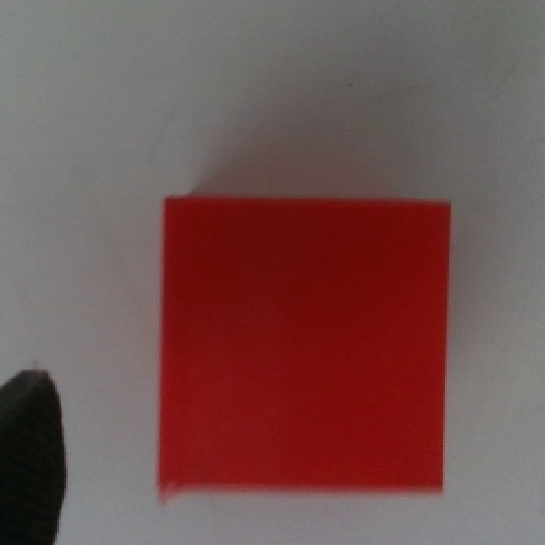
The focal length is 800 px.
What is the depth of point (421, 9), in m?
0.179
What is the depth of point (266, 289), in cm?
14.4
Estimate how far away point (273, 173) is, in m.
0.181
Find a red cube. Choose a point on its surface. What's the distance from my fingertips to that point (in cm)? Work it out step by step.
Where the fingertips would meet: at (307, 437), depth: about 11.9 cm
Red cube: at (305, 346), depth: about 14.4 cm
Ahead = object depth - fingertip depth = 14.4 - 11.9 = 2.5 cm
Right of the fingertips: about 0.1 cm
Down from the fingertips: about -0.9 cm
Distance = sqrt(ahead^2 + right^2 + down^2) = sqrt(2.5^2 + 0.1^2 + (-0.9)^2) = 2.7 cm
